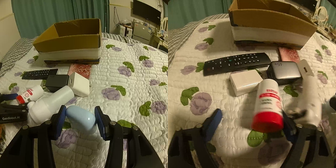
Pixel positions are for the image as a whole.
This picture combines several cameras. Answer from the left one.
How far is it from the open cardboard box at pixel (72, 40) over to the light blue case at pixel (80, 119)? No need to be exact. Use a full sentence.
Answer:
From the open cardboard box at pixel (72, 40) to the light blue case at pixel (80, 119) it is 19 cm.
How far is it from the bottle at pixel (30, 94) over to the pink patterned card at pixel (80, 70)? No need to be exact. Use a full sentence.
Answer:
From the bottle at pixel (30, 94) to the pink patterned card at pixel (80, 70) it is 17 cm.
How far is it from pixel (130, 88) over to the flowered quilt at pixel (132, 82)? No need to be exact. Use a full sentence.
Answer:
From pixel (130, 88) to the flowered quilt at pixel (132, 82) it is 3 cm.
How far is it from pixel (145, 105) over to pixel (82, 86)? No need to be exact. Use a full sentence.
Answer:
From pixel (145, 105) to pixel (82, 86) it is 16 cm.
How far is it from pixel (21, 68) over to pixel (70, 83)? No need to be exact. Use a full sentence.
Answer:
From pixel (21, 68) to pixel (70, 83) it is 29 cm.
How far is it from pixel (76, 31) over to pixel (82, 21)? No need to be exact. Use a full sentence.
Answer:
From pixel (76, 31) to pixel (82, 21) it is 7 cm.
